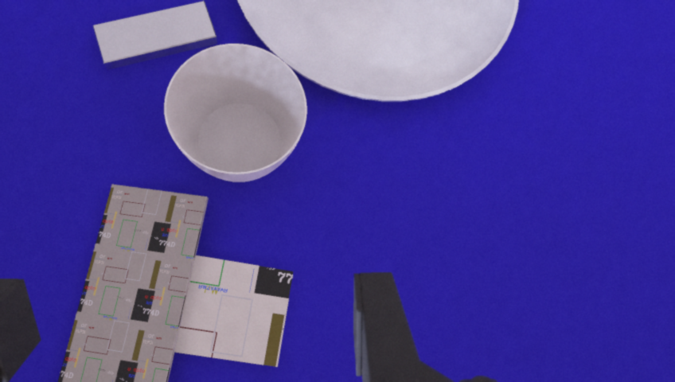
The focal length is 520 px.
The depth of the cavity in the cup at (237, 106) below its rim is 7.1 centimeters.
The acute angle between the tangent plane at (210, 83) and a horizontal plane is 78 degrees.
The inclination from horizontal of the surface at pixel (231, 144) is 0 degrees.
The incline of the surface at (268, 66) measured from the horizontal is 82 degrees.
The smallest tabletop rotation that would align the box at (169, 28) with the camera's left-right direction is 20 degrees.
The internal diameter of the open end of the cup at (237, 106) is 9.6 centimeters.
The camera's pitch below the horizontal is 73 degrees.
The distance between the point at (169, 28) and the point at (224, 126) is 9.5 centimeters.
